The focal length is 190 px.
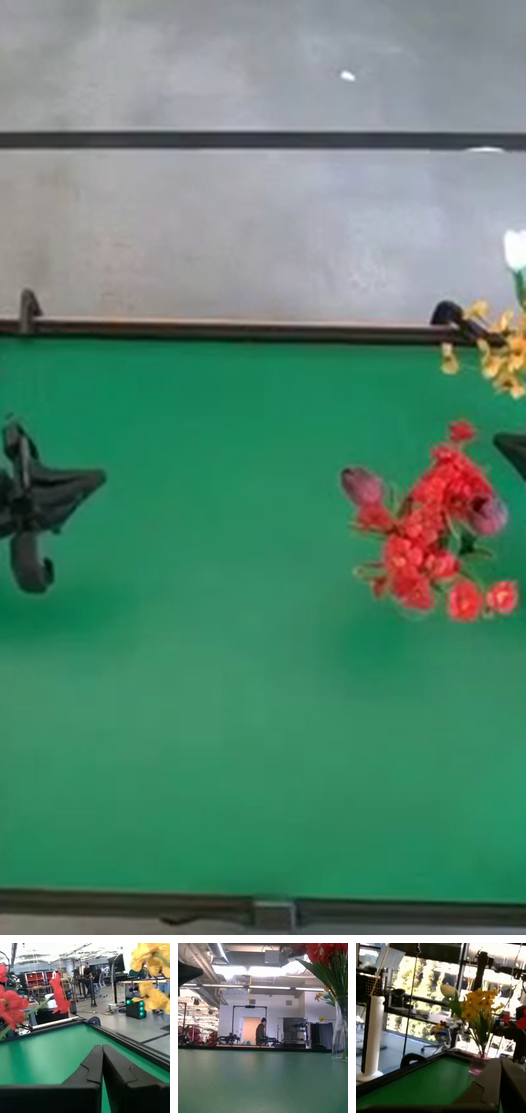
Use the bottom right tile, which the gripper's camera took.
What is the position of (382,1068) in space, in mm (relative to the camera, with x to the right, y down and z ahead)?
(-691, 497, 2555)

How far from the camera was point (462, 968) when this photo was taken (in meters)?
3.492

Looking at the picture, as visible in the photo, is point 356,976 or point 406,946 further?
point 406,946

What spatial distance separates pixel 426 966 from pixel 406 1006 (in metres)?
1.506

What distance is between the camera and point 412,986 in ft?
12.865

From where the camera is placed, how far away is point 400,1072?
578 millimetres

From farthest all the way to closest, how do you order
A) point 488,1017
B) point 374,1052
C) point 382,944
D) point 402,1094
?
point 382,944, point 374,1052, point 488,1017, point 402,1094

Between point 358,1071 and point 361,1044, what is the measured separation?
914 millimetres

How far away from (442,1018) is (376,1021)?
2.307 feet

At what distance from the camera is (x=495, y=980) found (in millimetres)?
3042

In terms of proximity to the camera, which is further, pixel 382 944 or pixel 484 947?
pixel 382 944

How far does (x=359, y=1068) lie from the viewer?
2493 millimetres

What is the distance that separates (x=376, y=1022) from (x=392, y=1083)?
1705mm

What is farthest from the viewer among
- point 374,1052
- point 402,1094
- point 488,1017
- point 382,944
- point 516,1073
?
point 382,944

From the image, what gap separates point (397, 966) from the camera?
3734 millimetres

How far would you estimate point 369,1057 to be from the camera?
7.305ft

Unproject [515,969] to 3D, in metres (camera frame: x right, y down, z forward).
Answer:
(0.485, -0.388, 1.207)

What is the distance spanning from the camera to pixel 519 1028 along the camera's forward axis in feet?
1.382

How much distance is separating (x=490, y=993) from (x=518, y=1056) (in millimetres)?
419

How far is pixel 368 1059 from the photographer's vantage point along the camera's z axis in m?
2.232

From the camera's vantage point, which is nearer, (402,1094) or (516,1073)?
(516,1073)

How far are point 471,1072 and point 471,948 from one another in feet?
10.588

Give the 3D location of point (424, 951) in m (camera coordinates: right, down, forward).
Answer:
(-0.279, -1.419, 3.758)
